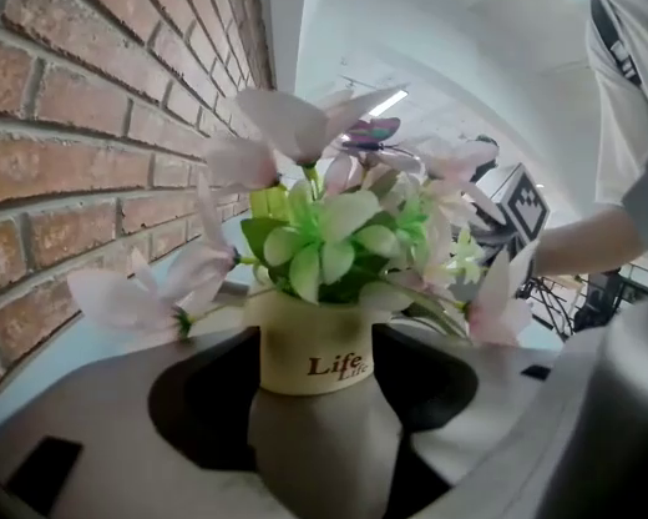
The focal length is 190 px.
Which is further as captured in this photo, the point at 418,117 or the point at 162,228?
the point at 418,117

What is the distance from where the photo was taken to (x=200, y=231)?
1.274 ft

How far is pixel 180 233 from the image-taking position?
0.299m

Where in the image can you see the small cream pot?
[315, 358]

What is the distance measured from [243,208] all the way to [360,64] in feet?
9.660

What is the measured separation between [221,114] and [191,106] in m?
0.146

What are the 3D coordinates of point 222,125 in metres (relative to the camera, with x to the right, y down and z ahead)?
(-0.253, -0.334, 0.359)

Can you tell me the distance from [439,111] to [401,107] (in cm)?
71.6

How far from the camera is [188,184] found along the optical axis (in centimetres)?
29.1

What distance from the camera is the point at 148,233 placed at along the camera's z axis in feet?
0.678

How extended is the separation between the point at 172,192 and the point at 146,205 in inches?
2.73

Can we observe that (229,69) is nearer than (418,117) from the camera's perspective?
Yes

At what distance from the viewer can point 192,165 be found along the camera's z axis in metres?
0.285

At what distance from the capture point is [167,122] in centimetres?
17.5

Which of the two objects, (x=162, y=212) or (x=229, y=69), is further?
(x=229, y=69)

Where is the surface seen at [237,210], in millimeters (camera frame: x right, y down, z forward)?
(-337, -188, 666)

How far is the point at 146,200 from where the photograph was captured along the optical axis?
0.608 feet

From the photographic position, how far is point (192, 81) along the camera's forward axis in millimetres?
185
